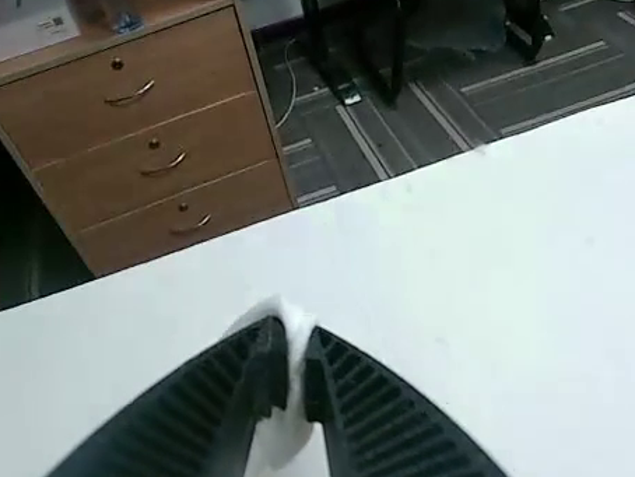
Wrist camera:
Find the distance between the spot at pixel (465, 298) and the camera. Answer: About 47.7 centimeters from the camera.
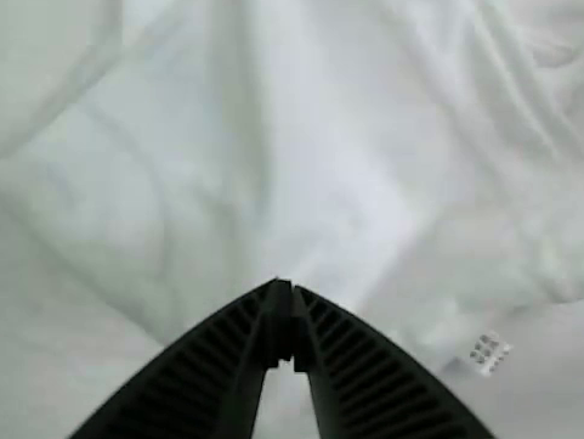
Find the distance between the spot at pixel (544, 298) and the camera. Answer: About 19.8 centimeters from the camera.
